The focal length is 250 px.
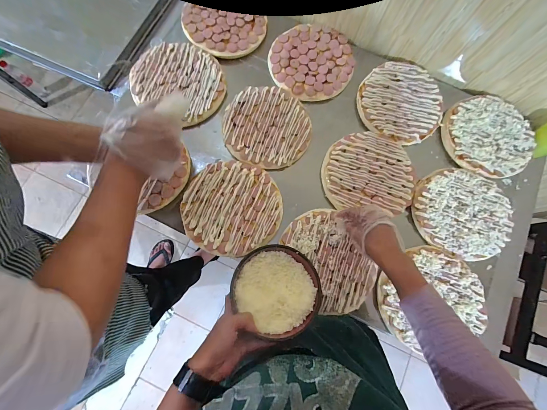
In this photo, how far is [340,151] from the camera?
1.824 feet

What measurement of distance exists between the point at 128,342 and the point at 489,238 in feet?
2.60

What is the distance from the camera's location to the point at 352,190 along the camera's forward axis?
1.772 feet

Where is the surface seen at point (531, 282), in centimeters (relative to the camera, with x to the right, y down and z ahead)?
(91.3, 27.4, 89.4)

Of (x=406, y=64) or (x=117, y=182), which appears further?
(x=406, y=64)

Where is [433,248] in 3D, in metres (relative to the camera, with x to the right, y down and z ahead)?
(0.328, 0.089, 0.518)

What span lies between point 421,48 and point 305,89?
11.15 inches

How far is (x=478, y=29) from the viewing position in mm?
498

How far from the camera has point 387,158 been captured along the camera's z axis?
558 millimetres

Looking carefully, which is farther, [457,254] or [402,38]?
[402,38]

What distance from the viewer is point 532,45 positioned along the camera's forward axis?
1.588 feet

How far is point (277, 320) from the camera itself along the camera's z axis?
41.1 centimetres

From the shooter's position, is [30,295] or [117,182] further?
[117,182]

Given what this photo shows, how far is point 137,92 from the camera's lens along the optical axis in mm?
558

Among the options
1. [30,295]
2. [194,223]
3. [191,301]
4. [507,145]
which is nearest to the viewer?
[30,295]

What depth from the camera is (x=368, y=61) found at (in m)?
0.69

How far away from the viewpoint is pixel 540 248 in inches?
34.82

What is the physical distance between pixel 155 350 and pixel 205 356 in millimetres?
1095

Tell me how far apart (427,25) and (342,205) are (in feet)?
1.38

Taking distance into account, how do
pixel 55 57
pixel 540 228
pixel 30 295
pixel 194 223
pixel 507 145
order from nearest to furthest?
pixel 30 295
pixel 194 223
pixel 507 145
pixel 55 57
pixel 540 228

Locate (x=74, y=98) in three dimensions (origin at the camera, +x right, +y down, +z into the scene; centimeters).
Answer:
(-112.7, -60.1, 143.0)

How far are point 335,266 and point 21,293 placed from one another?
0.45 metres

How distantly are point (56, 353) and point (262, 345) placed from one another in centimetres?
26.4
